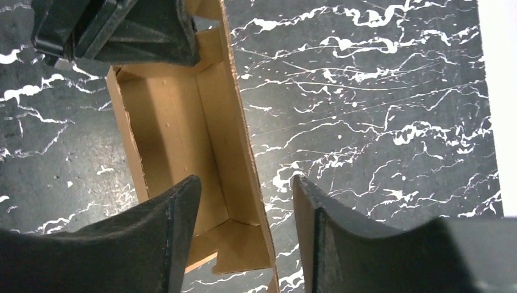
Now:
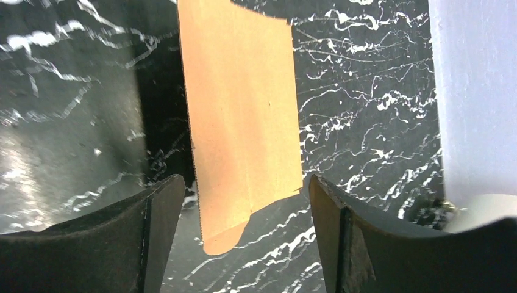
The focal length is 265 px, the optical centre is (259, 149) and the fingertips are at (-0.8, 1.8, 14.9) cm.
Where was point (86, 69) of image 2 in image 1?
[63, 112]
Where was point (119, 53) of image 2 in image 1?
[92, 97]
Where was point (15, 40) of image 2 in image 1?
[8, 92]
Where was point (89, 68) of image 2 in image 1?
[66, 111]
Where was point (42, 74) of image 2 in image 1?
[27, 118]
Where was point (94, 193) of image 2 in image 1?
[64, 219]
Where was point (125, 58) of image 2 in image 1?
[98, 101]
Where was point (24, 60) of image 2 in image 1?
[14, 107]
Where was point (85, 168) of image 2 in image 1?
[58, 197]
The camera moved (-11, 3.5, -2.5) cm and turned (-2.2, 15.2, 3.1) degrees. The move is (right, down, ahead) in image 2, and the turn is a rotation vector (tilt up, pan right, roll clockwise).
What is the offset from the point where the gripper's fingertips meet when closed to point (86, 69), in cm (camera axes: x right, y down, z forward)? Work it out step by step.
Match in image 1: (63, 112)
Lens distortion: small
Corrected for the turn = (63, 112) rotated by (2.2, -15.2, -3.1) degrees = (-81, 105)
Parallax in x = -81 − 86 = -167 px
Pixels from centre = -81 − 259 = -340 px
Depth = (focal length × move right − pixels from centre × move ahead) / parallax = (265 × (-11) − (-340) × (-2.5)) / (-167) = (-2915 − 850) / (-167) = -3765 / (-167) = 22.5 cm
Right of the camera ≈ -14.8 cm
Down from the camera ≈ -6.9 cm
Offset = (right, down, depth) − fingertips = (-14.8, -6.9, 22.5) − (-0.8, 1.8, 14.9) = (-14.0, -8.7, 7.6) cm
Between the fingers? no
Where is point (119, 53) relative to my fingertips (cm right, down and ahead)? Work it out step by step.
Match in image 1: (92, 97)
Lens distortion: small
Corrected for the turn = (92, 97) rotated by (2.2, -15.2, -3.1) degrees = (-36, 85)
Parallax in x = -36 − 119 = -155 px
Pixels from centre = -36 − 259 = -295 px
Depth = (focal length × move right − pixels from centre × move ahead) / parallax = (265 × (-11) − (-295) × (-2.5)) / (-155) = (-2915 − 737.5) / (-155) = -3652.5 / (-155) = 23.6 cm
Right of the camera = (x − centre x) × depth / focal length = (119 − 259) × 23.6 / 265 = -12.5 cm
Down from the camera = (y − centre y) × depth / focal length = (53 − 149) × 23.6 / 265 = -8.5 cm
Offset = (right, down, depth) − fingertips = (-12.5, -8.5, 23.6) − (-0.8, 1.8, 14.9) = (-11.7, -10.3, 8.7) cm
Between the fingers? no
